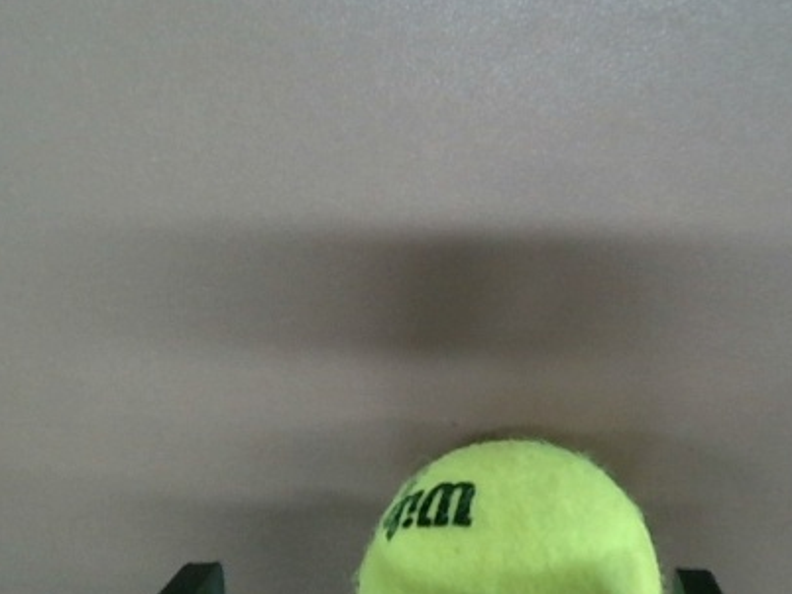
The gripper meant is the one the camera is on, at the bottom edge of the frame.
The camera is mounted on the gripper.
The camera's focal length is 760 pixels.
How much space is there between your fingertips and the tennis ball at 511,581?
Around 24 millimetres
